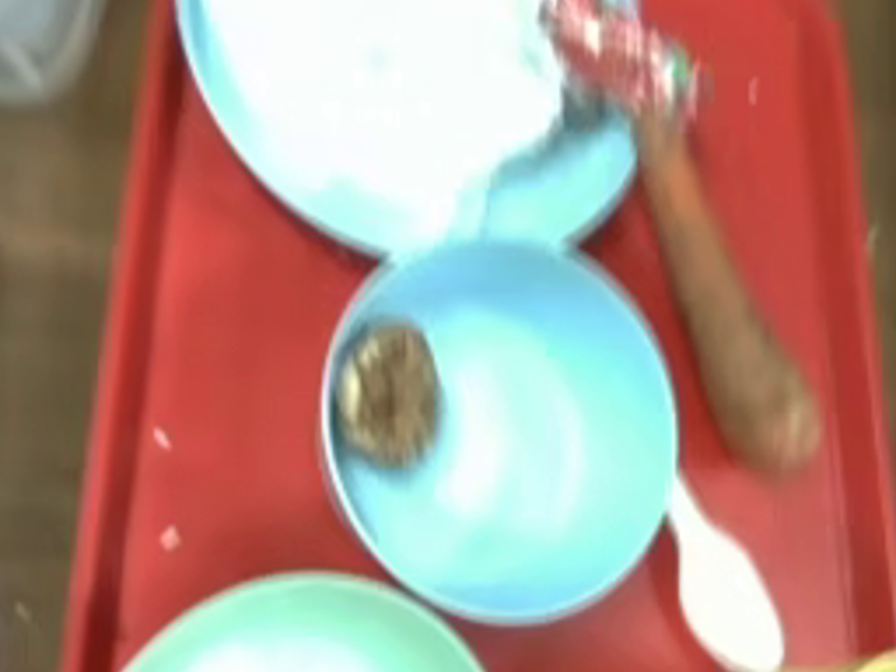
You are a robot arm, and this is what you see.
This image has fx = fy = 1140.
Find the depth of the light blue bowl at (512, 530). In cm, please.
37.8 centimeters.
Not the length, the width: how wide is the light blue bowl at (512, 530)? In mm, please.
111 millimeters.
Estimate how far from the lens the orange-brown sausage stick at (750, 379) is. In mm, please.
410 millimeters.
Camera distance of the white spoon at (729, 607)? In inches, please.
15.8 inches.
